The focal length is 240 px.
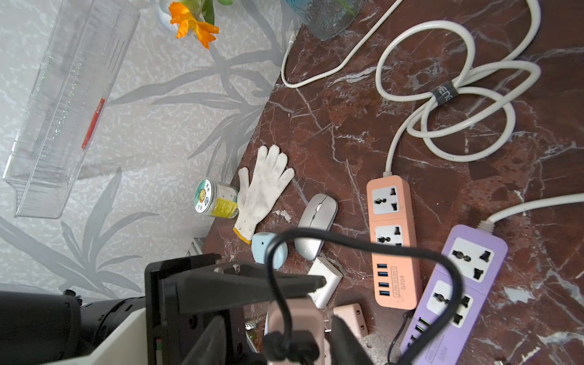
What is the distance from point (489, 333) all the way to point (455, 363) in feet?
0.163

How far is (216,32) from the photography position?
0.395 meters

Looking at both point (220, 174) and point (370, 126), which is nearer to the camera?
point (370, 126)

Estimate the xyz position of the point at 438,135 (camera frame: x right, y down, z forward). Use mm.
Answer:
(187, -56, 327)

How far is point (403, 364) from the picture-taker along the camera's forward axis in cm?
7.2

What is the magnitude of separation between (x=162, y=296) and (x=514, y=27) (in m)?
0.465

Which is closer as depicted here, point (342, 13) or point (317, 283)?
point (317, 283)

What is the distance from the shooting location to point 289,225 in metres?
0.478

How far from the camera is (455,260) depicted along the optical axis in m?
0.279

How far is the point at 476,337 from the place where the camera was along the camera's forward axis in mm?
276

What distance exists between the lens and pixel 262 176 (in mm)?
554

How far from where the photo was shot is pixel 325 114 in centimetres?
48.5

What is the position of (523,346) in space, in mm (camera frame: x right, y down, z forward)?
(230, 153, 254)

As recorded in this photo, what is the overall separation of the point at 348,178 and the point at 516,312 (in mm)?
246

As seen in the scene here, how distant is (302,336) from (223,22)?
59.9 centimetres

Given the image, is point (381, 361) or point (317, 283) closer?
point (317, 283)

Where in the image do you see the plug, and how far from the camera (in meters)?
(289, 344), 0.103 meters

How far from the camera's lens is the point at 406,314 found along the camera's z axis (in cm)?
32.2
